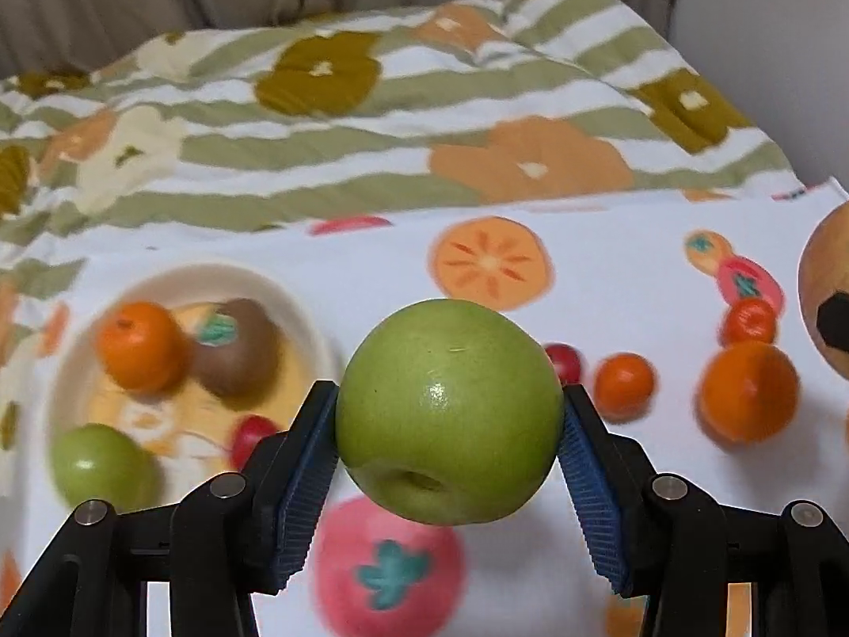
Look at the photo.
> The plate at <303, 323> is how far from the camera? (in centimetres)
26.6 centimetres
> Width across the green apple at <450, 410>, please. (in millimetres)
49 millimetres
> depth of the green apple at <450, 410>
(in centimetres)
8.8 centimetres
